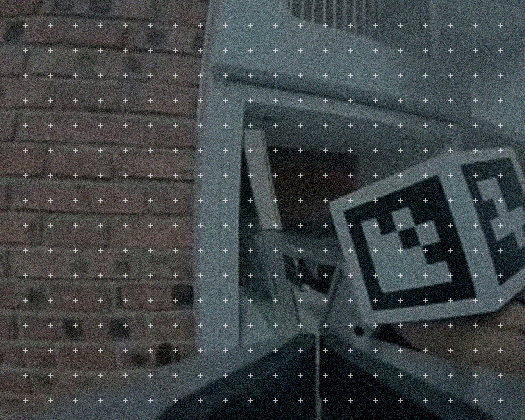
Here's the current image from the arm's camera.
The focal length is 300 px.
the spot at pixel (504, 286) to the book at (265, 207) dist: 7.6 inches
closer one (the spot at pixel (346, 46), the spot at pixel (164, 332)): The spot at pixel (346, 46)
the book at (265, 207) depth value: 10.1 inches
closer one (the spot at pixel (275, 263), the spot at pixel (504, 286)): The spot at pixel (504, 286)
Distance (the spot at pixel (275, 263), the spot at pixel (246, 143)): 4.1 inches
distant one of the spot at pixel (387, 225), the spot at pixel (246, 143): The spot at pixel (246, 143)
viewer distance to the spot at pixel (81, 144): 18.9 inches
